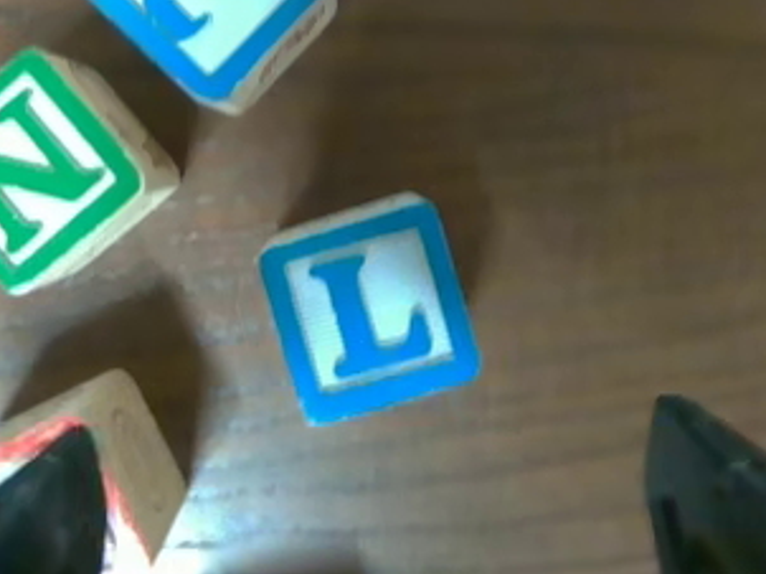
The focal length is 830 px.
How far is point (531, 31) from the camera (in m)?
0.164
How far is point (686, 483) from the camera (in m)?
0.084
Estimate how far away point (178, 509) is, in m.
0.156
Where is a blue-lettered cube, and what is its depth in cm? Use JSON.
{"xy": [363, 288], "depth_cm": 13.3}
